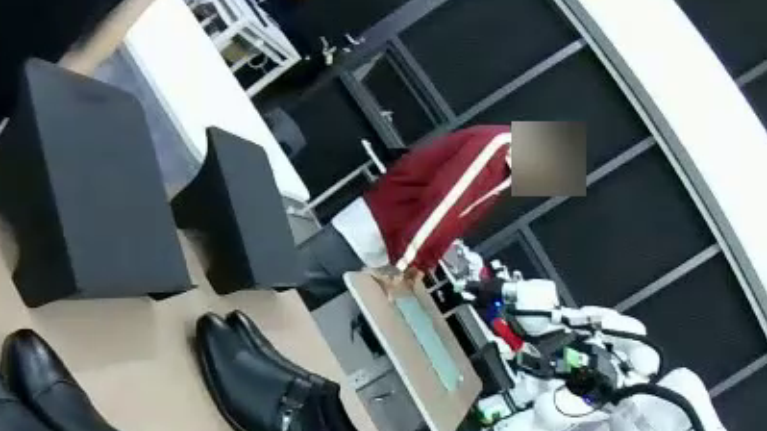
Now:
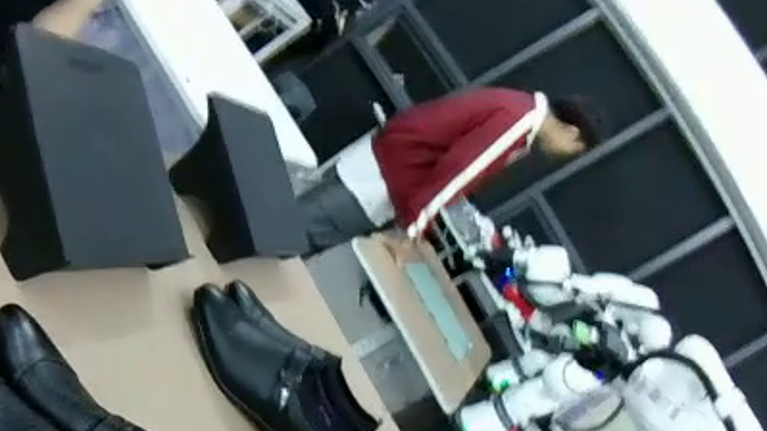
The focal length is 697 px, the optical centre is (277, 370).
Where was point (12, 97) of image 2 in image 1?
[23, 129]
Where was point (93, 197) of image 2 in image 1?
[101, 226]
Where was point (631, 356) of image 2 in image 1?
[620, 383]
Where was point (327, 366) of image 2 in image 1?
[326, 394]
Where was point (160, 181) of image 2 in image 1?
[163, 212]
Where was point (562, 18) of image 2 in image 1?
[548, 49]
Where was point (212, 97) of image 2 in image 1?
[210, 130]
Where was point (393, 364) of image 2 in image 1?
[386, 397]
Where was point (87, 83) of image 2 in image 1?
[94, 116]
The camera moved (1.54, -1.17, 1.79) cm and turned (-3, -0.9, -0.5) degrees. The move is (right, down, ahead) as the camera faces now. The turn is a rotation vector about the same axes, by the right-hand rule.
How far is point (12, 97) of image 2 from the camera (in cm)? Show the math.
Same point in image 1: (23, 129)
Lens distortion: too large to triangulate
Depth: about 57.3 cm
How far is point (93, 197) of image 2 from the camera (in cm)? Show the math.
Same point in image 1: (101, 226)
Lens distortion: too large to triangulate
Depth: about 62.7 cm
